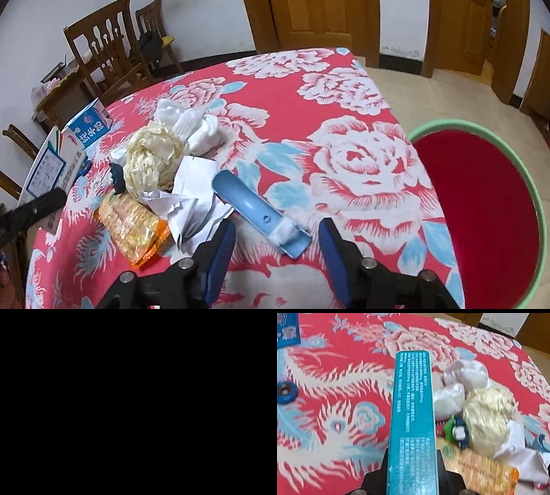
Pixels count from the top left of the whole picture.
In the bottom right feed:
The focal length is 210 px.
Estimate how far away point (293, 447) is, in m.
0.160
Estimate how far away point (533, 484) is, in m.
0.195
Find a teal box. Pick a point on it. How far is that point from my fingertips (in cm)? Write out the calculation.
Where the fingertips would meet: at (415, 456), depth ≈ 13.1 cm
Teal box: at (413, 435), depth ≈ 9.2 cm
Forward = object depth − fingertip depth = 9.2 − 13.1 = -3.9 cm
Right of the fingertips ≈ -0.1 cm
Down from the fingertips ≈ -2.0 cm
Distance = √(forward² + right² + down²) = √((-3.9)² + (-0.1)² + (-2.0)²) = 4.4 cm
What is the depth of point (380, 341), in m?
0.296
